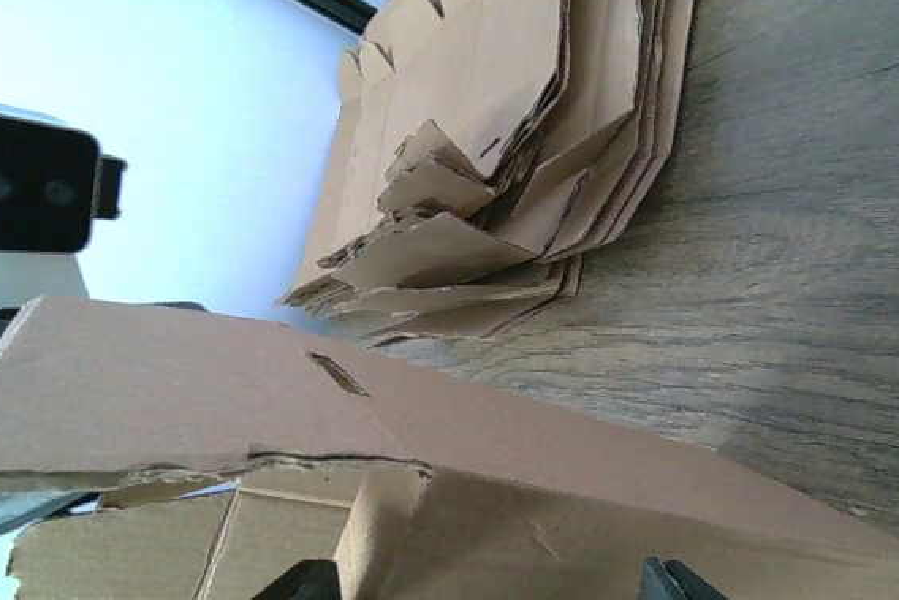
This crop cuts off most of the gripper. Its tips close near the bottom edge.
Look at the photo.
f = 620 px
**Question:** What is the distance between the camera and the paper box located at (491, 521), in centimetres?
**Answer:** approximately 9.9 centimetres

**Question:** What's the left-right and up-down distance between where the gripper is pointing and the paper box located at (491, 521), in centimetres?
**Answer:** right 0.0 centimetres, up 0.8 centimetres

